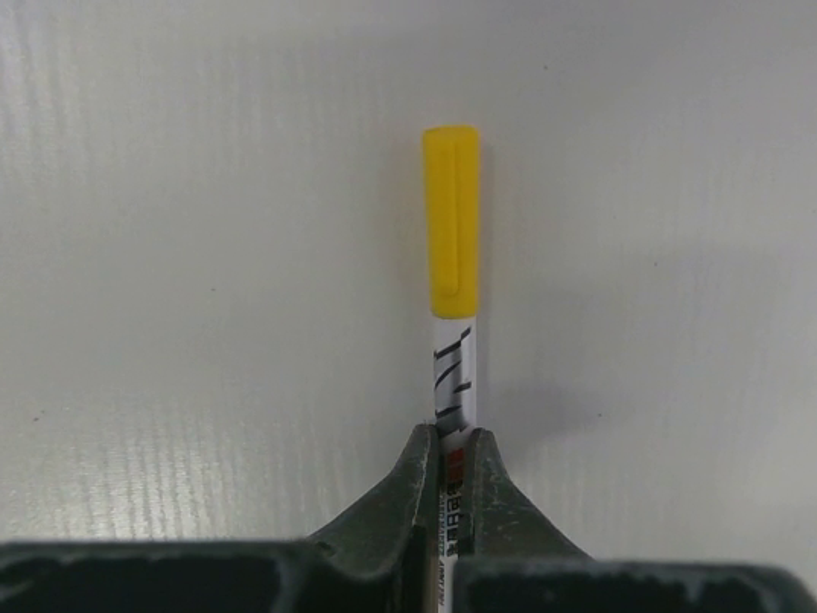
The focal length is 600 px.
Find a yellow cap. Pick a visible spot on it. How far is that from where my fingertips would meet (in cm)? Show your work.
Where the fingertips would meet: at (490, 444), depth ≈ 14.9 cm
Yellow cap: at (451, 148), depth ≈ 11.8 cm
Forward = object depth − fingertip depth = 11.8 − 14.9 = -3.1 cm
Right of the fingertips ≈ -0.8 cm
Down from the fingertips ≈ -6.3 cm
Straight-line distance = √(forward² + right² + down²) = √((-3.1)² + (-0.8)² + (-6.3)²) = 7.1 cm
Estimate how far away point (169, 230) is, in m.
0.128
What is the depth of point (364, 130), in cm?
13.2
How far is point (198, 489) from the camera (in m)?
0.143
